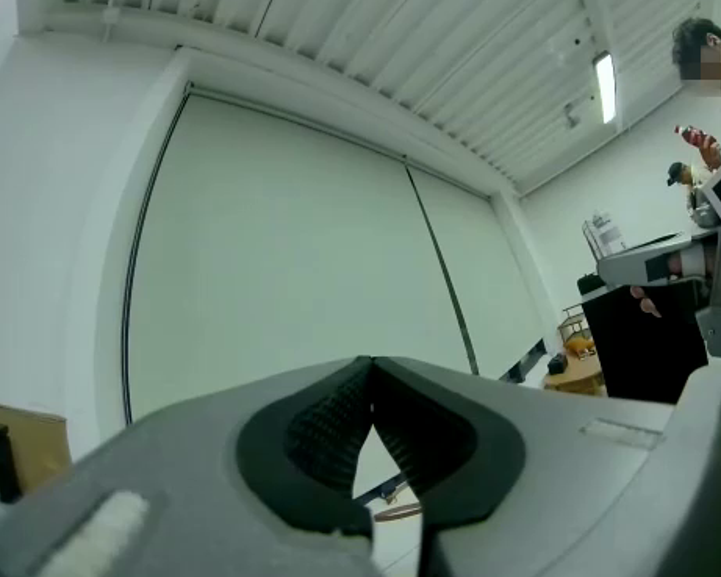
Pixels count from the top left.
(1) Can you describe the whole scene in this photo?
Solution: A grey gripper with dark, ridged fingertips fills the bottom of the view, which looks up at a large window area covered by pale blinds in a white room. The ceiling is ribbed and has a bright light fixture. At the right edge are part of a person and some grey and black equipment, with a small wooden table behind.
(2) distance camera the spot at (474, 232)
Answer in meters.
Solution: ~2.2m
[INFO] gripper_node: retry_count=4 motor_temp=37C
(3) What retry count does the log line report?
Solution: The log line reports a retry count of 4.
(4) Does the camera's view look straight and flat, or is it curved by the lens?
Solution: Curved, with wide-angle distortion
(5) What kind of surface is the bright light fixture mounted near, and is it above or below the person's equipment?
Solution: The light fixture is up by the ribbed white ceiling, above the equipment.
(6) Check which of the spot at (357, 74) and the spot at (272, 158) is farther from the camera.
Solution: the spot at (357, 74)
